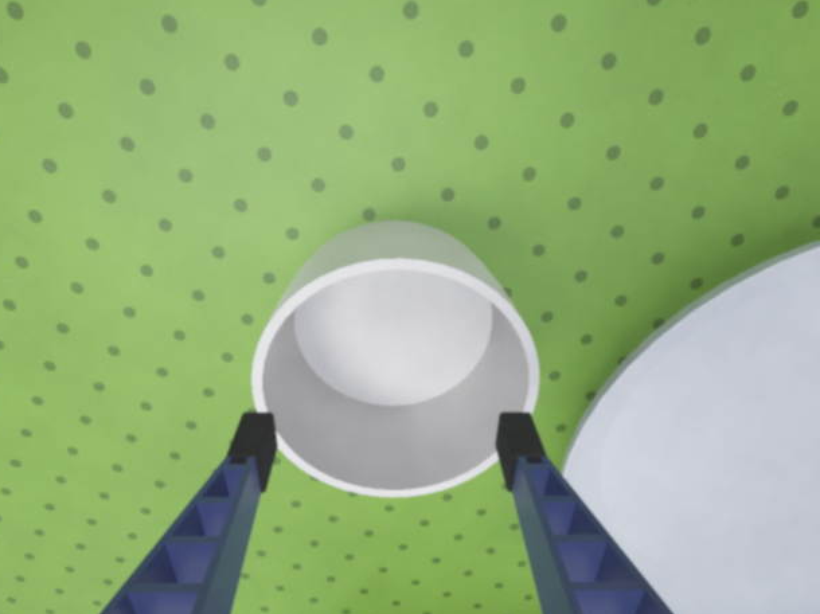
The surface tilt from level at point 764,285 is 22 deg.
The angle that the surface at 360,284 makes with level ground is 0 deg.
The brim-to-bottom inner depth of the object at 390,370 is 4.7 centimetres.
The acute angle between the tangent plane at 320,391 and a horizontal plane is 84 deg.
